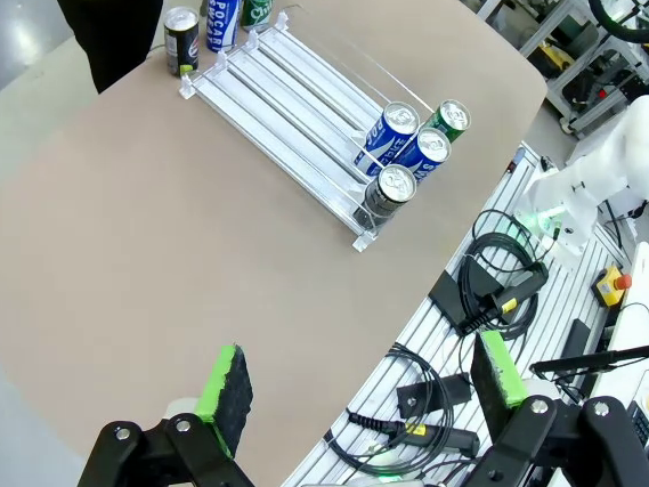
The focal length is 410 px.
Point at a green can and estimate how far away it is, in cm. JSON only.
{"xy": [451, 118], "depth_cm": 55.9}
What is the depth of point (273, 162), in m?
0.617
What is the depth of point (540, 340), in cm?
82.0
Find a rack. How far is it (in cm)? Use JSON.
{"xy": [283, 95], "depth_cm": 65.6}
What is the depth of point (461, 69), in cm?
81.4
